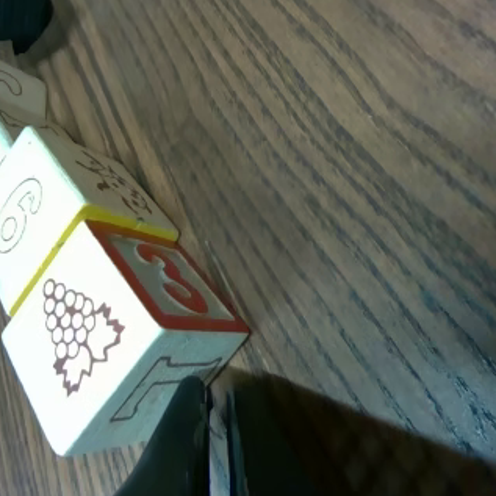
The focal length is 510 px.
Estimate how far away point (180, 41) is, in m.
0.14
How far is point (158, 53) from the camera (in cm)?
14.0
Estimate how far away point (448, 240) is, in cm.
8.8
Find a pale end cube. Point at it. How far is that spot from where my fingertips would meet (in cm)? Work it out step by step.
Where the fingertips would meet: pixel (230, 406), depth ≈ 9.5 cm
Pale end cube: pixel (122, 326), depth ≈ 8.4 cm
Ahead = object depth − fingertip depth = 8.4 − 9.5 = -1.1 cm
Right of the fingertips ≈ -1.8 cm
Down from the fingertips ≈ -1.7 cm
Distance = √(ahead² + right² + down²) = √((-1.1)² + (-1.8)² + (-1.7)²) = 2.7 cm
